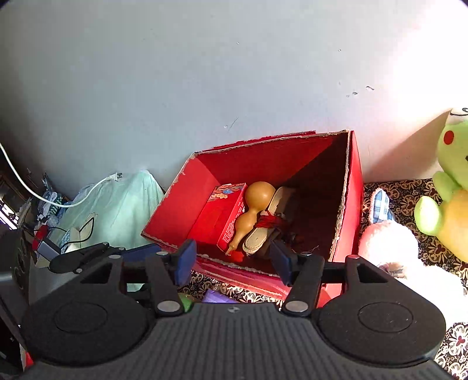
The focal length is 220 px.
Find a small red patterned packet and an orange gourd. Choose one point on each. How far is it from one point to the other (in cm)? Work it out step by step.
Small red patterned packet: at (218, 219), depth ≈ 34.1 cm
Orange gourd: at (251, 209), depth ≈ 32.0 cm
Offset in the image plane ≈ 5.4 cm
Depth offset = 34.1 − 32.0 = 2.1 cm
Total distance = √(offset in the image plane² + depth offset²) = √(5.4² + 2.1²) = 5.8 cm
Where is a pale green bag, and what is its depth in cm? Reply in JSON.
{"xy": [123, 201], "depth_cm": 44.8}
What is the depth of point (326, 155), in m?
0.24
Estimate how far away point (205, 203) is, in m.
0.39
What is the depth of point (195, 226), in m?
0.36
